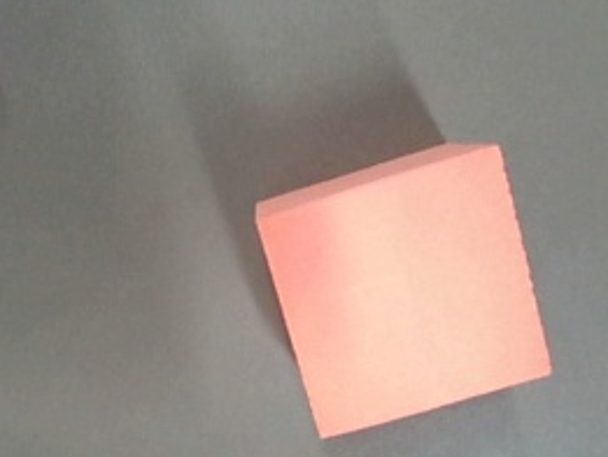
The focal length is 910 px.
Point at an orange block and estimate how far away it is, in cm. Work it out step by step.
Pixel: (399, 264)
Opposite edges: (284, 321), (524, 252)
Apparent size = √((524 − 284)² + (321 − 252)²) = 250 px
Physical size ≈ 6.1 cm
Distance = focal length × physical size ÷ apparent size = 910 × 6.1 ÷ 250 = 22.2 cm
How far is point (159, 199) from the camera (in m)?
0.280
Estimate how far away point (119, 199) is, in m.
0.280
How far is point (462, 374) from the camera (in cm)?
22.8
